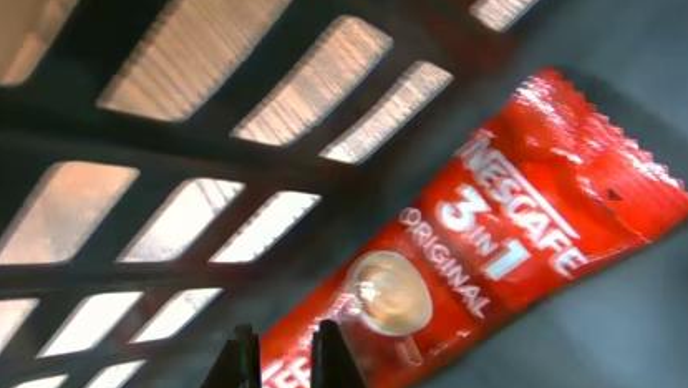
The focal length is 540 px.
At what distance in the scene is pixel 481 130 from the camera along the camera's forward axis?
0.106 meters

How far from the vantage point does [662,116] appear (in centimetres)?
9.8

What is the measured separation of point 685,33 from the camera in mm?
96

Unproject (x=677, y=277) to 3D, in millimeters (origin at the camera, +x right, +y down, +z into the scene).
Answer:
(57, 14, 99)

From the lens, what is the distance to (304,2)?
65 mm

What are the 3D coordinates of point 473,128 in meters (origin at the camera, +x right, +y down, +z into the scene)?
(0.025, -0.013, 0.108)

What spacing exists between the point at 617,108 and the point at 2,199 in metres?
0.101

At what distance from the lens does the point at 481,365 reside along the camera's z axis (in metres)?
0.116

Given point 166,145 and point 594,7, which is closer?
point 166,145

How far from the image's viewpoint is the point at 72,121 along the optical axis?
6.0 centimetres

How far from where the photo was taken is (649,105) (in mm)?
99

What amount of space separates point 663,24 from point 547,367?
6.6cm

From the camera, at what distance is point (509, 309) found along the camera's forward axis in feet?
0.352

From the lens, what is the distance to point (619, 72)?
101 mm

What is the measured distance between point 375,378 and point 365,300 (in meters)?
0.017

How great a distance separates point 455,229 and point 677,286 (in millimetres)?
38

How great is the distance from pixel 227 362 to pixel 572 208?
0.066 m

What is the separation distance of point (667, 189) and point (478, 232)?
3.2 centimetres

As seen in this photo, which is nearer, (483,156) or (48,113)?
(48,113)

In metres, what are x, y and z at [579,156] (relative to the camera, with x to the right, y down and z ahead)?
(0.042, -0.007, 0.101)
